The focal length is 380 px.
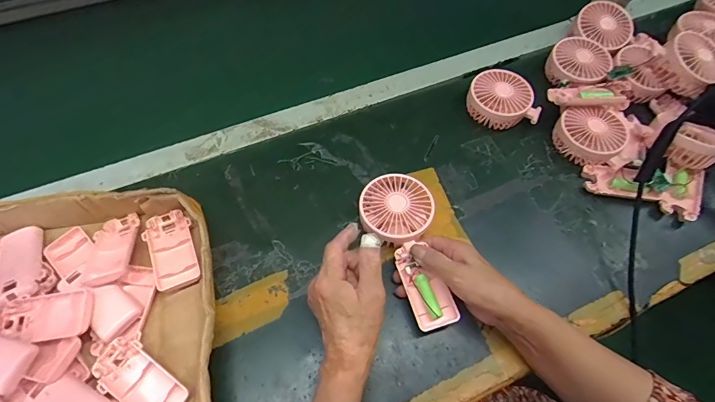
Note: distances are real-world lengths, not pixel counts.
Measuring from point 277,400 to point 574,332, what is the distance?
304 millimetres

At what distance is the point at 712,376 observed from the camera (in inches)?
49.22

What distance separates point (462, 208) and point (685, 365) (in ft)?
4.457

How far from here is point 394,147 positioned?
21.29 inches

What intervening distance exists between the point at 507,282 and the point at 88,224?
48.6 centimetres

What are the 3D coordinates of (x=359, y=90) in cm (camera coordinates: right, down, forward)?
(0.3, -16.8, 57.7)

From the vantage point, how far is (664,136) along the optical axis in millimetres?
508

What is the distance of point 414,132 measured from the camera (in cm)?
54.8

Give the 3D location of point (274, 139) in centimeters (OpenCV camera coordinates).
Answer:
(-11.9, -8.8, 53.7)

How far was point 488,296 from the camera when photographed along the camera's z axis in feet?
1.207

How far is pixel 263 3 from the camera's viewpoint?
2.663 ft

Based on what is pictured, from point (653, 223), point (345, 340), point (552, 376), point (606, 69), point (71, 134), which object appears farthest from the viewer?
point (71, 134)

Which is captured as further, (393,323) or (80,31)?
(80,31)

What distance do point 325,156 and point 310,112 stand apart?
0.253 ft

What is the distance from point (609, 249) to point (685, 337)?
3.772ft

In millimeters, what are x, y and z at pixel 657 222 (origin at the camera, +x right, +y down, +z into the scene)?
(393, 29, 494)

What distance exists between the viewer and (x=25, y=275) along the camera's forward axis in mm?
403

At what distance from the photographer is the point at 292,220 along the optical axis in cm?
47.7

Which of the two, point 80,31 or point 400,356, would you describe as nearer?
point 400,356

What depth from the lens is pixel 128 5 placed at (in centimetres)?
73.7

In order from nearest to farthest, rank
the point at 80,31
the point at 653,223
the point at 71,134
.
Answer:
the point at 653,223 < the point at 80,31 < the point at 71,134

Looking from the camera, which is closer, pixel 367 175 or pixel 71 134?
pixel 367 175

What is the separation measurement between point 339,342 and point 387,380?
92 millimetres
